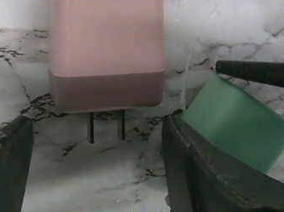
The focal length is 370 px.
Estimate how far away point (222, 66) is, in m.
0.154
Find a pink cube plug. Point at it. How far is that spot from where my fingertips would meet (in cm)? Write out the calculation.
Where the fingertips would meet: pixel (98, 125), depth ~ 14.9 cm
Pink cube plug: pixel (106, 44), depth ~ 12.6 cm
Ahead = object depth - fingertip depth = 12.6 - 14.9 = -2.3 cm
Right of the fingertips ~ 0.4 cm
Down from the fingertips ~ -3.0 cm
Straight-line distance = sqrt(ahead**2 + right**2 + down**2) = sqrt((-2.3)**2 + 0.4**2 + (-3.0)**2) = 3.8 cm
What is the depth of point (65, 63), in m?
0.125
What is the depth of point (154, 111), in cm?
16.9
